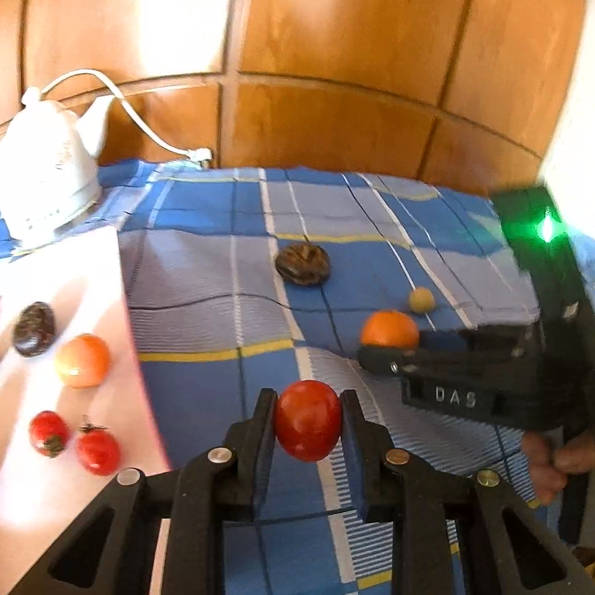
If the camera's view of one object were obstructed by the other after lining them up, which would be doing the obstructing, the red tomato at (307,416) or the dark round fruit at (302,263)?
the red tomato
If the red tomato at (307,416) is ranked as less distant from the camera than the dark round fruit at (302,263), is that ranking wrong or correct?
correct
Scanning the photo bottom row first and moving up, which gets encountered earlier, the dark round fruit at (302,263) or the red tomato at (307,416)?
the red tomato
